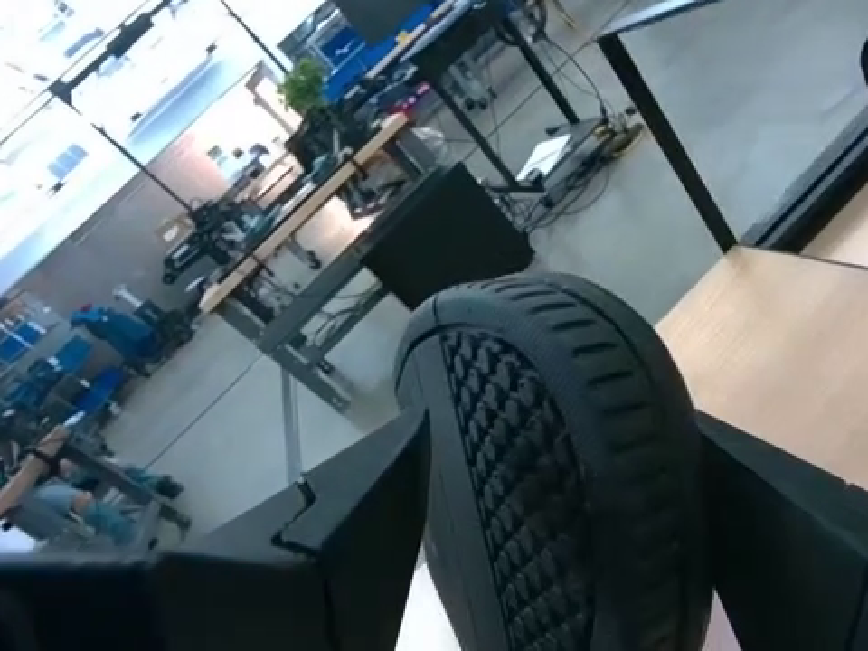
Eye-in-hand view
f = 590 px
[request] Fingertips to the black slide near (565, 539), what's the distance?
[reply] The fingertips are 2.2 cm from the black slide near (565, 539).
